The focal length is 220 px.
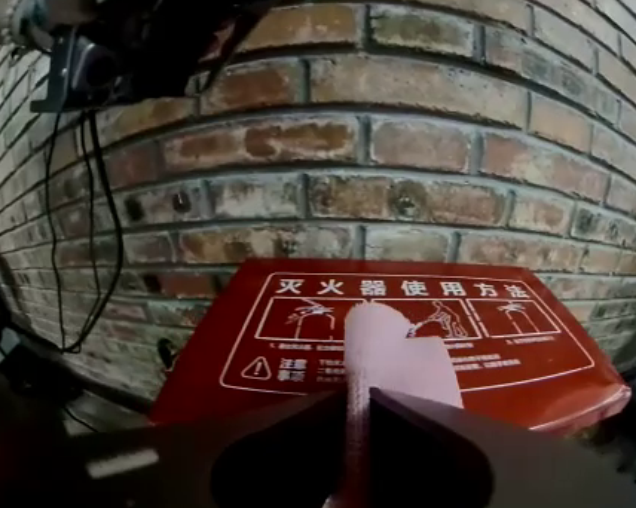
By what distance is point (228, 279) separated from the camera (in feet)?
1.004

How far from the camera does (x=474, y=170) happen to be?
206 millimetres

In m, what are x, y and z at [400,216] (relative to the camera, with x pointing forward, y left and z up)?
(0.241, -0.091, 0.044)

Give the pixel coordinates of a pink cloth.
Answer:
(384, 372)

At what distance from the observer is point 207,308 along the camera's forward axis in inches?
13.15

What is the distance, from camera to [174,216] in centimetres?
27.7

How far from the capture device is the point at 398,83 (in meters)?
0.189

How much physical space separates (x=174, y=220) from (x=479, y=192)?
0.372 m

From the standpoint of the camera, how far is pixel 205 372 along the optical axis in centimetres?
13.2

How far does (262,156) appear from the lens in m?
0.237

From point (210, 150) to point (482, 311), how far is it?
318mm

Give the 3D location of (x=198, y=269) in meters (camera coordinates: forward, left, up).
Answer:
(0.306, 0.167, -0.019)

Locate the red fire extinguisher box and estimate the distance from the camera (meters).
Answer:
(507, 367), 0.105 meters

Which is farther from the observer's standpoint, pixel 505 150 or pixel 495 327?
pixel 505 150

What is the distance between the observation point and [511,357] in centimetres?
11.1

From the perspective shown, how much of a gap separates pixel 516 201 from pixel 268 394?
0.319 m

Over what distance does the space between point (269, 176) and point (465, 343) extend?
244 mm

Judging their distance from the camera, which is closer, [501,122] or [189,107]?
[501,122]

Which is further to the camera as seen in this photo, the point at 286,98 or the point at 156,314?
the point at 156,314
